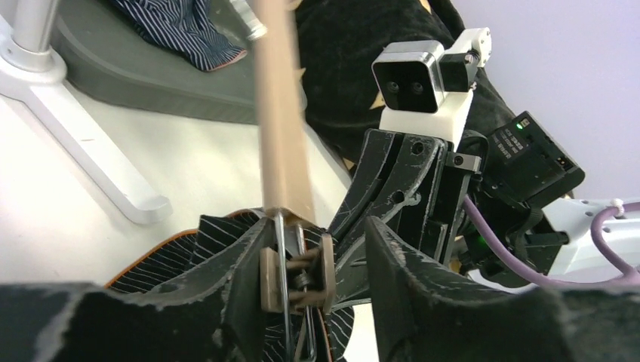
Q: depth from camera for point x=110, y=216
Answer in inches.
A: 11.5 in
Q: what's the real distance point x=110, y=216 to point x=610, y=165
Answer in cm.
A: 81.3 cm
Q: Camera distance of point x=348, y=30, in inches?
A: 22.2 in
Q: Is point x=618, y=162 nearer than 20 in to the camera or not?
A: no
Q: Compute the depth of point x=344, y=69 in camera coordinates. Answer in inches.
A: 22.3 in
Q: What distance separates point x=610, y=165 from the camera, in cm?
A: 62.0 cm
